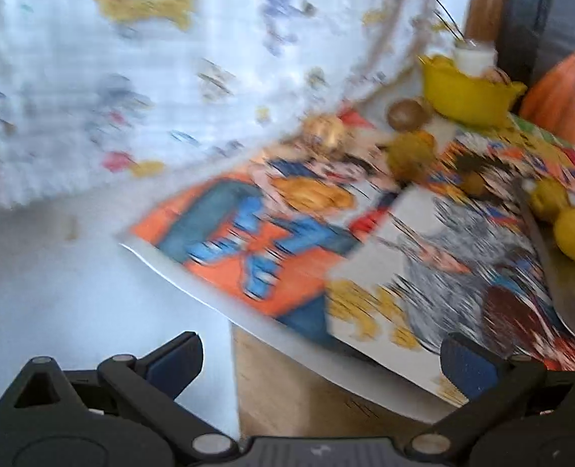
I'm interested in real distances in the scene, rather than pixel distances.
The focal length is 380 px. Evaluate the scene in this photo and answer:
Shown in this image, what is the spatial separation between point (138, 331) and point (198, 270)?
13.0 centimetres

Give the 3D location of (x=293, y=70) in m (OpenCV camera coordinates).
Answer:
(0.003, -0.145, 0.314)

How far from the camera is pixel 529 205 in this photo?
0.358m

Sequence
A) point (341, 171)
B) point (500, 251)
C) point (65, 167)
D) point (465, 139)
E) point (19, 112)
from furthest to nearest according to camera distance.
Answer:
point (465, 139), point (341, 171), point (500, 251), point (65, 167), point (19, 112)

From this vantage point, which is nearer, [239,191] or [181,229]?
[181,229]

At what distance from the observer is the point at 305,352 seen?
0.211m

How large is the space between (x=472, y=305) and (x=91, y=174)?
27.4 centimetres

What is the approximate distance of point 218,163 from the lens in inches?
13.55

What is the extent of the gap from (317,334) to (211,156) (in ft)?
0.563

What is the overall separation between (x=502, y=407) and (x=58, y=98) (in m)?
0.236

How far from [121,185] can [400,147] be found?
270mm

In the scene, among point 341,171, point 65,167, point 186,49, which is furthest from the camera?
point 341,171

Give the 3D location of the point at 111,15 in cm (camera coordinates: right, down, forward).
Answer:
(-10.2, -12.2, 16.9)

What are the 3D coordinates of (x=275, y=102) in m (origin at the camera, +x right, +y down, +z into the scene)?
(-0.012, -0.115, 0.315)

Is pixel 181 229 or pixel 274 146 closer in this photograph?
pixel 181 229

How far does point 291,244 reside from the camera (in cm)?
28.2

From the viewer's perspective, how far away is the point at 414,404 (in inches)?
7.09

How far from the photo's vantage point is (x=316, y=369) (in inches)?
8.02

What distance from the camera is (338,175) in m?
0.393

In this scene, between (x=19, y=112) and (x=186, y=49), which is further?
(x=186, y=49)

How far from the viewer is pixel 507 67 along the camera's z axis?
80.5cm

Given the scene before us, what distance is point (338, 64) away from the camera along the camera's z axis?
1.229 feet

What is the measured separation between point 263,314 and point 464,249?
18.9 cm
